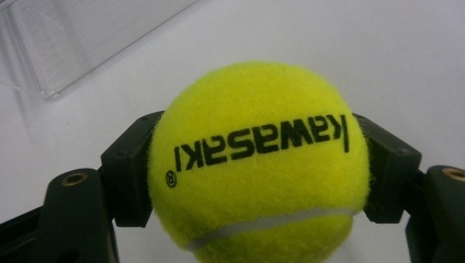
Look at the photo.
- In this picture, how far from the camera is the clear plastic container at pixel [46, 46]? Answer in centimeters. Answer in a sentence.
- Seen from the camera, the clear plastic container at pixel [46, 46] lies at a depth of 21.2 cm.
